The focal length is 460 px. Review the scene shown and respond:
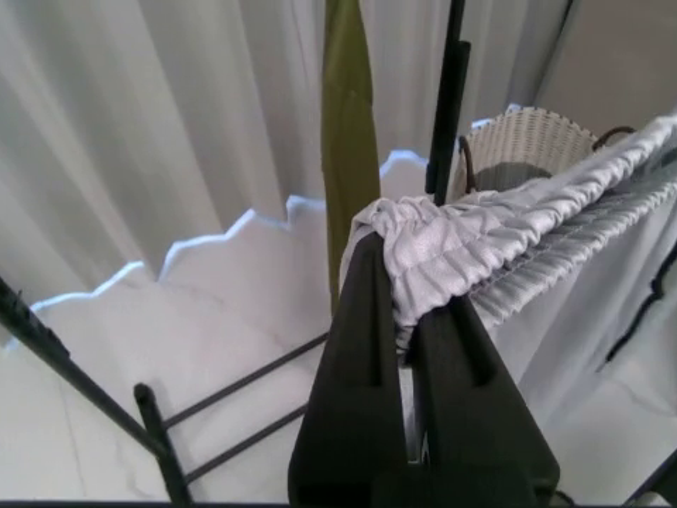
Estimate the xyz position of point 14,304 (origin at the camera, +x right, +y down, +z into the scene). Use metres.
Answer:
(-0.412, 0.064, 0.593)

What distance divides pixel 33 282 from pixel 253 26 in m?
0.892

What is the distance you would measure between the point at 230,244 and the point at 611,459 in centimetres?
114.7

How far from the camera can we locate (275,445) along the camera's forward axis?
1.033 meters

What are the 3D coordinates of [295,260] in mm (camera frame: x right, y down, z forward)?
(-128, 20, 1394)

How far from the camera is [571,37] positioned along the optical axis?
1.451 meters

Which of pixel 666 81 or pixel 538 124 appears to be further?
pixel 666 81

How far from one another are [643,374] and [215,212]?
1.233m

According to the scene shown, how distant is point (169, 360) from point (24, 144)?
23.68 inches

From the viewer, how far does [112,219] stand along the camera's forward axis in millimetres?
1232

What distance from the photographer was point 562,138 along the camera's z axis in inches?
41.98

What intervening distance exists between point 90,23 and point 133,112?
21.0 cm

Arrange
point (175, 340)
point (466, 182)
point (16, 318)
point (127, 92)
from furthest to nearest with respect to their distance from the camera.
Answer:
point (175, 340)
point (127, 92)
point (466, 182)
point (16, 318)

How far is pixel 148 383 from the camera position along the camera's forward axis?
1.154m

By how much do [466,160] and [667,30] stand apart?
868 mm

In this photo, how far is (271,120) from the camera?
4.114 ft

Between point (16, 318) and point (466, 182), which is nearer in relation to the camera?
point (16, 318)

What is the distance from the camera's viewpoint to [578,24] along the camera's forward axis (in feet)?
4.647

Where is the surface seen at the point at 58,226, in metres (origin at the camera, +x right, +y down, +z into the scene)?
(-0.710, -0.070, 1.180)

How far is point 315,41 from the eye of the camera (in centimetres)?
116.8

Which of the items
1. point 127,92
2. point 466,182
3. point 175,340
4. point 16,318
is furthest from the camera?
point 175,340

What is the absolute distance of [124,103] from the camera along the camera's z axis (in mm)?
1086

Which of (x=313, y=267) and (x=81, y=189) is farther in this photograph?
(x=313, y=267)
